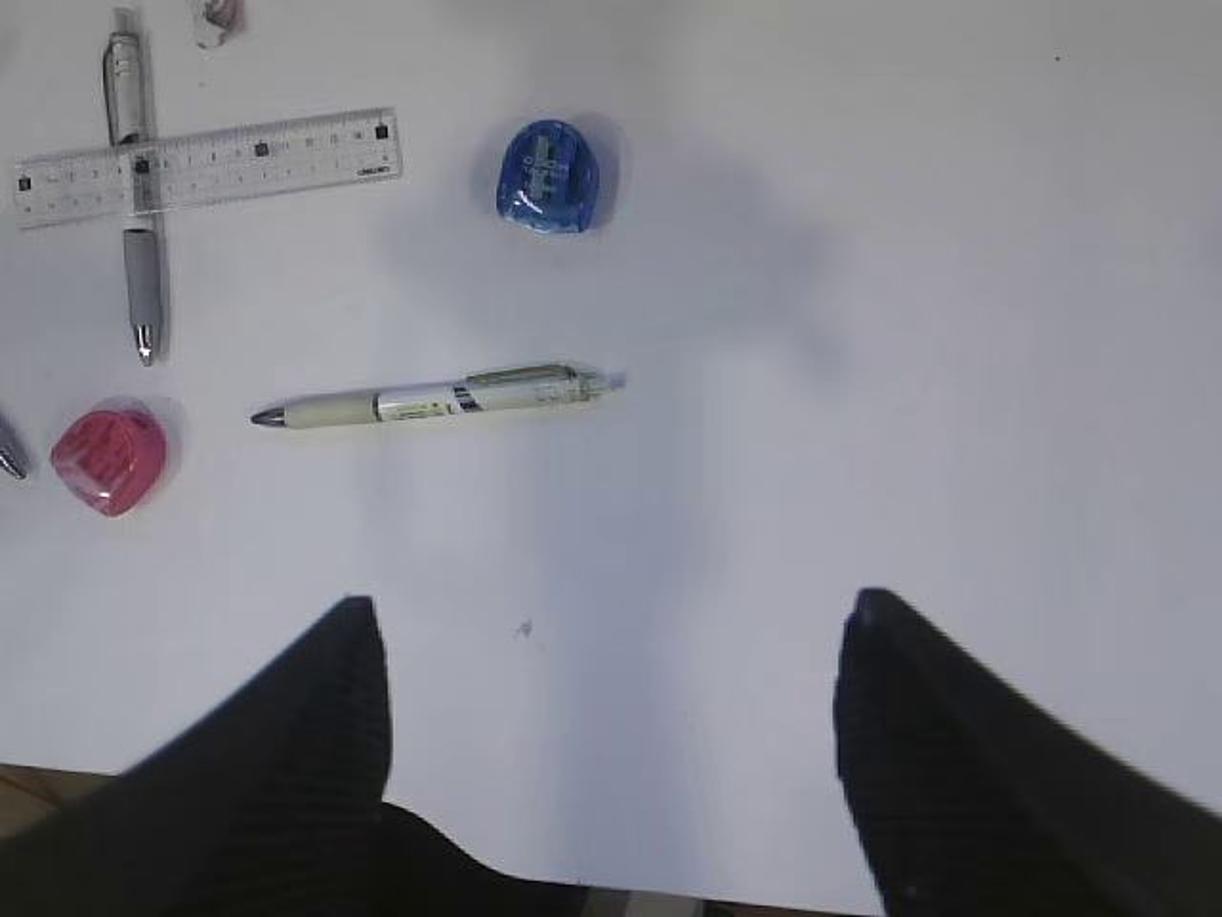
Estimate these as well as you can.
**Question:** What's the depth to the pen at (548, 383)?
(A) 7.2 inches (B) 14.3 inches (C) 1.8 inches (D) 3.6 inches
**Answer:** B

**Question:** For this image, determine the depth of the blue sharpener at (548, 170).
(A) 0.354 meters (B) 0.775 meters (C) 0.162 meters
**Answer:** A

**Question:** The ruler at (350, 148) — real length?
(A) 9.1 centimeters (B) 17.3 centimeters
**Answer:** B

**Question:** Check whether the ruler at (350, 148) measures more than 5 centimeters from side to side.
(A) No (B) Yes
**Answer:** A

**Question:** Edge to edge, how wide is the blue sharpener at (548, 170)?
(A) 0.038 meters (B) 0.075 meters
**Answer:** A

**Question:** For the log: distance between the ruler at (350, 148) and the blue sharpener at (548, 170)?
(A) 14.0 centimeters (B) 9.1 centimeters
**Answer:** B

